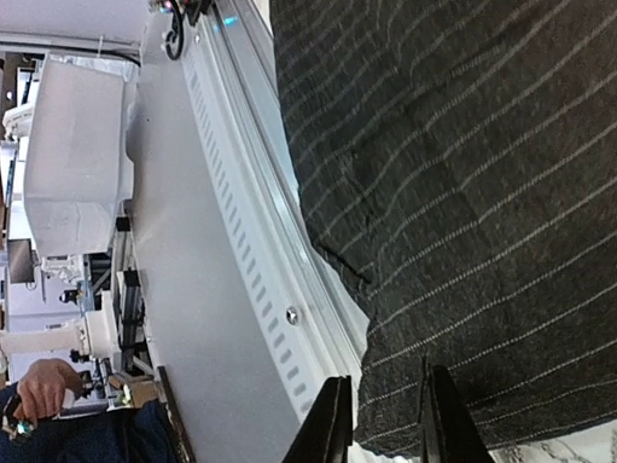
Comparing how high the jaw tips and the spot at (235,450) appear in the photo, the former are higher.
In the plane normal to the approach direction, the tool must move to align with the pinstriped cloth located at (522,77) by 4.2 centimeters right and 6.6 centimeters up.
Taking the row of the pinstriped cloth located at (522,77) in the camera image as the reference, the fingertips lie below it.
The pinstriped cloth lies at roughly 10.9 centimeters from the camera.
